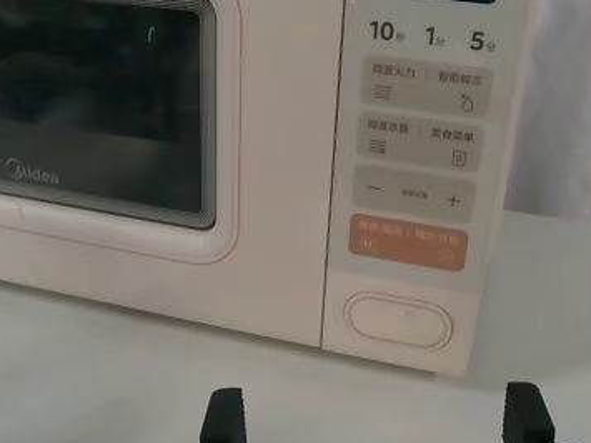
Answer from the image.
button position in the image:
(398, 318)
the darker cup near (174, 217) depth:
No darker cup in this image.
